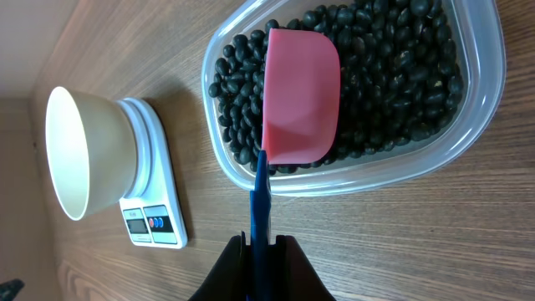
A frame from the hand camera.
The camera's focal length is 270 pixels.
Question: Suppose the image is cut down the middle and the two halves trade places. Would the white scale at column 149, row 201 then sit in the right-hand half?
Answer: Yes

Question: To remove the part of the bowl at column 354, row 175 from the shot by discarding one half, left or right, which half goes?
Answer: Right

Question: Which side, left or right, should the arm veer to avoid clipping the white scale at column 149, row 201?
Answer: Right

